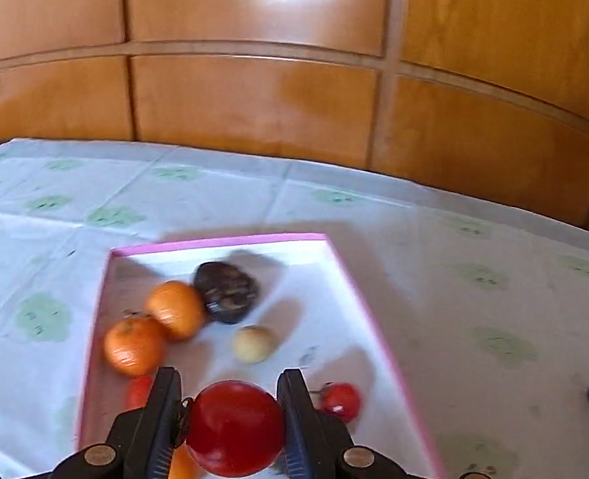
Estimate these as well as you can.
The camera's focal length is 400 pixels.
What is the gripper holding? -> A round, shiny red tomato-like object.
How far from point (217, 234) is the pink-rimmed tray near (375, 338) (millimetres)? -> Approx. 200 millimetres
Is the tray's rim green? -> No, the rim is pink.
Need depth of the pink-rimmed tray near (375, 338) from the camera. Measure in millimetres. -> Approx. 263 millimetres
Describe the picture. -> A black gripper is over a white, pink-rimmed tray of colourful round fruit-like items on a patterned tablecloth, with a brown panelled surface behind.
